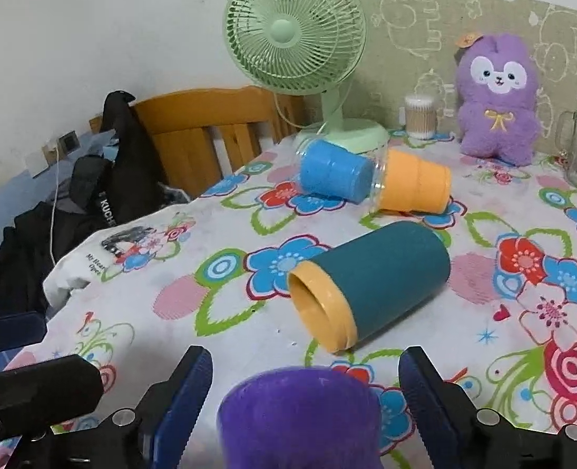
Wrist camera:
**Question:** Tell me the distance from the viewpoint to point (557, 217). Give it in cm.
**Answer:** 28.5 cm

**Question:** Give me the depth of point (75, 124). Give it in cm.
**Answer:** 110.0 cm

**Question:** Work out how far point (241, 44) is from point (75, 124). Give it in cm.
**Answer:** 106.8 cm

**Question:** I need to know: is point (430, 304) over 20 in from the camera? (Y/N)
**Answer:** N

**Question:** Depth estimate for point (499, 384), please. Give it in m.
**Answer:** 0.159 m

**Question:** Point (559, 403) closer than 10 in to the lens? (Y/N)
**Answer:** Y

